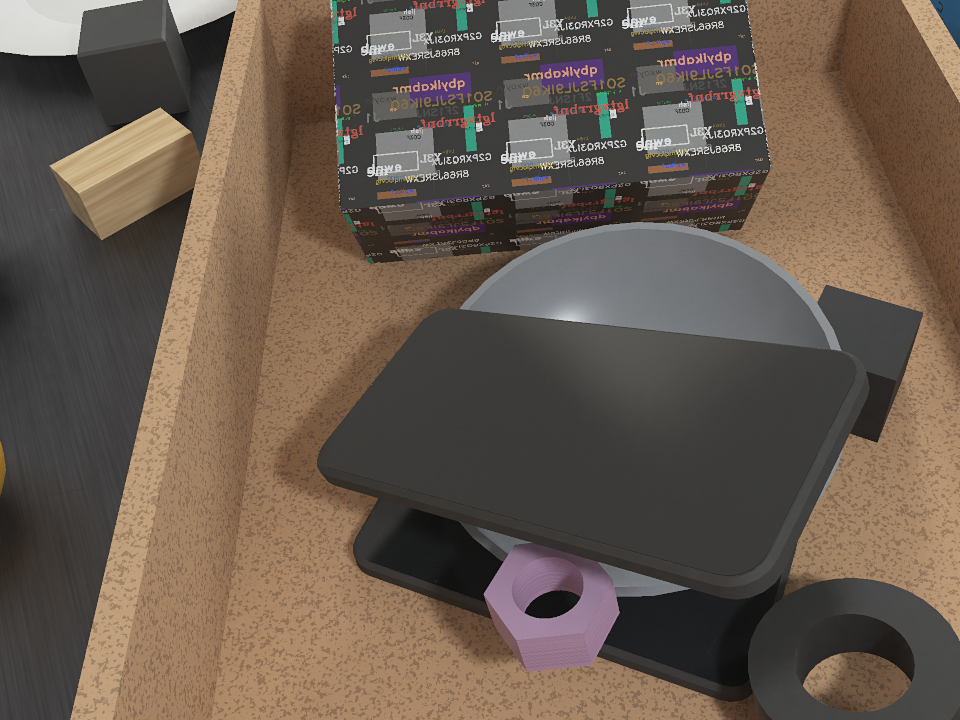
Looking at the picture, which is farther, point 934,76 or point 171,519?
point 934,76

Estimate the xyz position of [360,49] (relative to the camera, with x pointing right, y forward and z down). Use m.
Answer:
(-0.048, 0.423, -0.124)

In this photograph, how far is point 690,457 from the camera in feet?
0.894

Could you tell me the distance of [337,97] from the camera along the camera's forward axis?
0.419m

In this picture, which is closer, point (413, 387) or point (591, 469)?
point (591, 469)

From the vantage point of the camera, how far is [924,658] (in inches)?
11.44

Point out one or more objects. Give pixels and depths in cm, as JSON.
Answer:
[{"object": "block", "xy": [134, 60], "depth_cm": 54.1}, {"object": "box", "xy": [541, 120], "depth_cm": 41.0}]

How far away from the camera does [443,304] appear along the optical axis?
17.73 inches

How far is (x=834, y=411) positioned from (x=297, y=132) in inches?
14.09

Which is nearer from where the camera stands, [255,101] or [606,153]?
[606,153]

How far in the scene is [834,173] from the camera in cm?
48.2

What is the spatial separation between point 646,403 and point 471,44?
19.3 cm

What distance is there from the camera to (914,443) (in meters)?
0.381

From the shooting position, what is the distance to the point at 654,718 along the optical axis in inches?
12.74

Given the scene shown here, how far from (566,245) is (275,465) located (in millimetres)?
138

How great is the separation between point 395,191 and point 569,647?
0.639 ft

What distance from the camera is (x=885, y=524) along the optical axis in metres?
0.360

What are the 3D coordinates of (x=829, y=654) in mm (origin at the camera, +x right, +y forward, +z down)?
(106, 319, 89)
